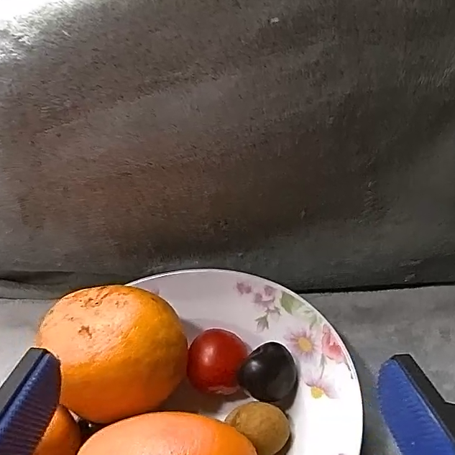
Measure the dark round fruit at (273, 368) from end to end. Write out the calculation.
Real size: about 2.6 cm
Edges: (258, 399), (284, 347)
Apparent size = sqrt((284 - 258)^2 + (399 - 347)^2) = 58 px
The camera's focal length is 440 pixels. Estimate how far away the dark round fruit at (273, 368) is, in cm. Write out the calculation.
Distance from the camera = focal length * real size / apparent size = 440 * 2.6 / 58 = 19.7 cm
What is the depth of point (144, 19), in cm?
16.5
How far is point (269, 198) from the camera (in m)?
0.21
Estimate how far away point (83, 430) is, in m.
0.19
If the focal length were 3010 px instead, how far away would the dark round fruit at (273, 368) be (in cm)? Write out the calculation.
Distance from the camera = focal length * real size / apparent size = 3010 * 2.6 / 58 = 134.9 cm
